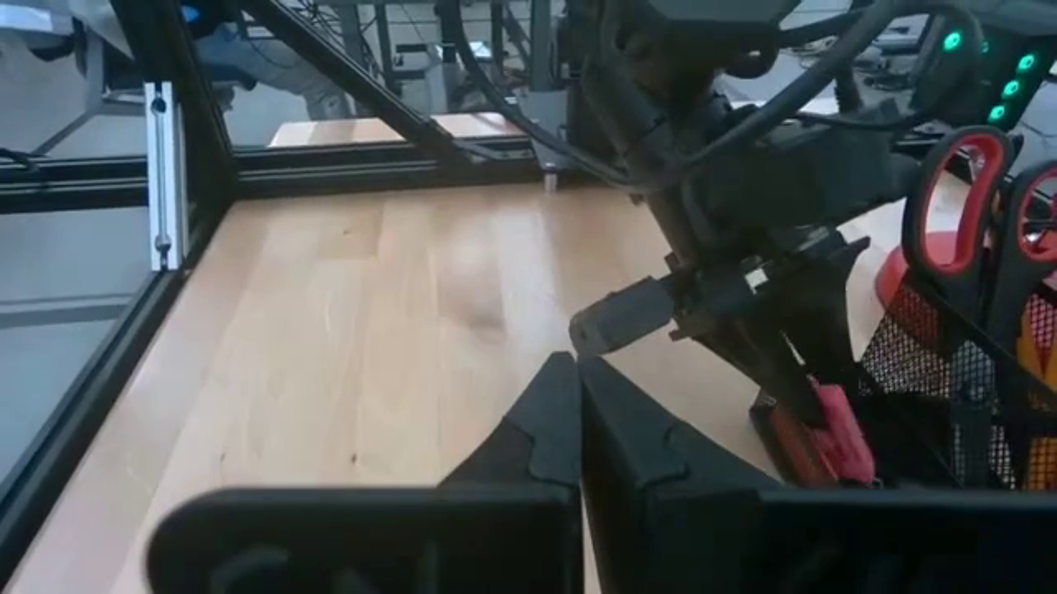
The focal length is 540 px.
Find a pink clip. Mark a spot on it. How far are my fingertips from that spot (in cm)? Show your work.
Where the fingertips would meet: pixel (578, 387), depth: about 10.9 cm
Pink clip: pixel (846, 452), depth: about 23.8 cm
Forward = object depth - fingertip depth = 23.8 - 10.9 = 12.9 cm
Right of the fingertips: about 13.3 cm
Down from the fingertips: about 5.2 cm
Straight-line distance = sqrt(forward^2 + right^2 + down^2) = sqrt(12.9^2 + 13.3^2 + 5.2^2) = 19.2 cm
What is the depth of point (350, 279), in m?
0.402
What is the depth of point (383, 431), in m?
0.294
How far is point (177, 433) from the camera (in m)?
0.293
